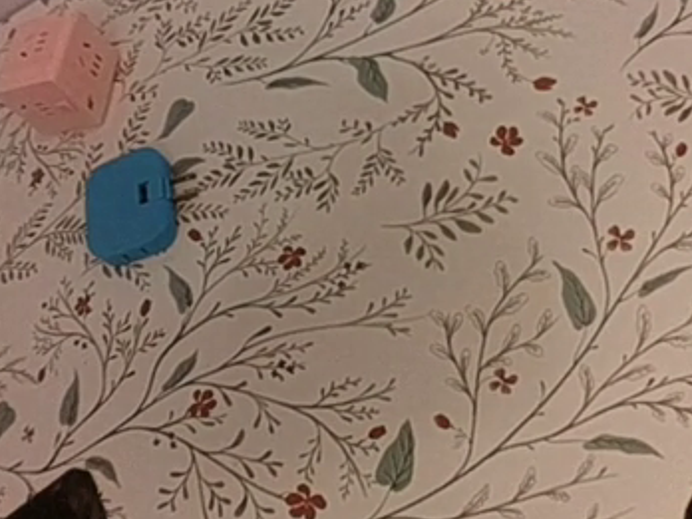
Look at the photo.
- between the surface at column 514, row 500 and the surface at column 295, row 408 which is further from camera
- the surface at column 295, row 408
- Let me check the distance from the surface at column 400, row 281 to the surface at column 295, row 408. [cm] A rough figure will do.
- 8 cm
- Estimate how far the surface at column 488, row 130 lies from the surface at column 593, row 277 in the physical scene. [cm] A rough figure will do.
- 10 cm
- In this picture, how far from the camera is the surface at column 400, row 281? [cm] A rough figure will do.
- 33 cm
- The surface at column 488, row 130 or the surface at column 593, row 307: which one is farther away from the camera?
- the surface at column 488, row 130
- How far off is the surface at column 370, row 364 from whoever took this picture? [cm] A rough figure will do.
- 32 cm
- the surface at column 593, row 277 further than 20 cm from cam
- yes
